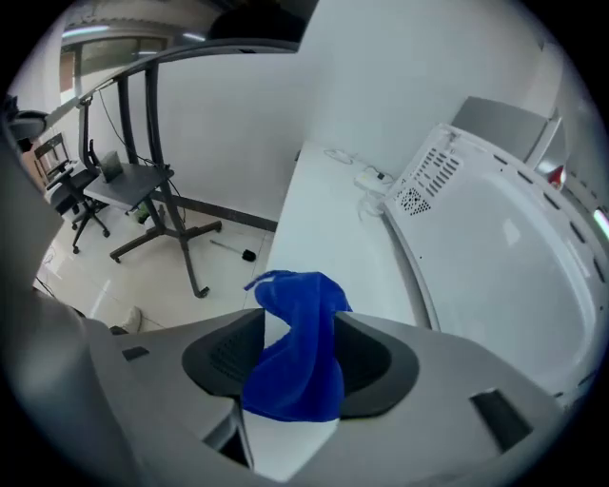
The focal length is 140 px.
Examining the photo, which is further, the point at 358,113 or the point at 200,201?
the point at 200,201

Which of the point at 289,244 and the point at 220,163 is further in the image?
the point at 220,163

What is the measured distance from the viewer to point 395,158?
66.7 cm

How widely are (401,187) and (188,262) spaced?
1.109 metres

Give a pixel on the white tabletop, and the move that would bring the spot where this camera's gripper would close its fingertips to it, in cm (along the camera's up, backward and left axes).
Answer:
(324,220), offset (8.8, -12.5, -4.3)

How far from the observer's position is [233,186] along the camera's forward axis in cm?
91.6

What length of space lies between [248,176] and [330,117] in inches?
23.15

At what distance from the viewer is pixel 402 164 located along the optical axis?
2.248ft

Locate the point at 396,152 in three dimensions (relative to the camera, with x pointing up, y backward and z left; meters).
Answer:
(0.494, -0.641, -0.523)

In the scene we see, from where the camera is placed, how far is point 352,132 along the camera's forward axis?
1.974 feet

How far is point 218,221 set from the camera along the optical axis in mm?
1017

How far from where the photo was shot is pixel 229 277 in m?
0.872

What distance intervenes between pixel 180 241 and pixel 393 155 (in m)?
1.408

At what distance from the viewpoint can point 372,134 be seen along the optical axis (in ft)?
1.944

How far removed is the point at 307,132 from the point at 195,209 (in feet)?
3.529

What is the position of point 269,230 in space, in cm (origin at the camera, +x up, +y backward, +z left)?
(9.0, -116.8, 26.5)

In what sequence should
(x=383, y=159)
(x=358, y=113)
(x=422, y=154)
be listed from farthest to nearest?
1. (x=383, y=159)
2. (x=358, y=113)
3. (x=422, y=154)

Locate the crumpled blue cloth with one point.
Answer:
(295, 352)

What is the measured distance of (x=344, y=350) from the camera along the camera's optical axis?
71mm
